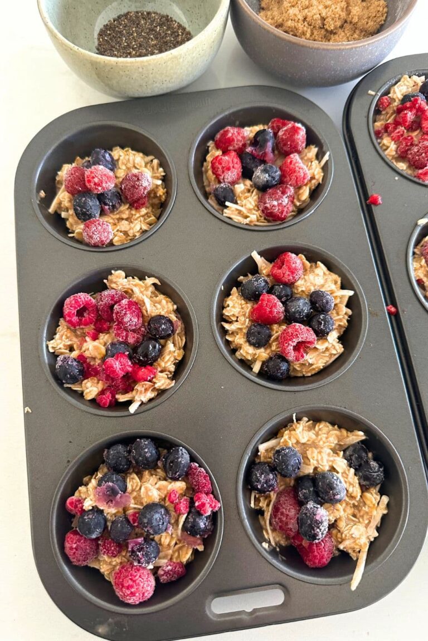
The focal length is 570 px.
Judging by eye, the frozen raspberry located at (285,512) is 231 millimetres from the camera.
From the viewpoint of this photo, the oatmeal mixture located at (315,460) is 235 millimetres away.
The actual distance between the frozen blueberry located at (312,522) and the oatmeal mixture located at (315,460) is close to 25 millimetres.
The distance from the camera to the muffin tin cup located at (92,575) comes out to 229 millimetres.
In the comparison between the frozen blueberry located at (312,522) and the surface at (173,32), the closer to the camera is the frozen blueberry located at (312,522).
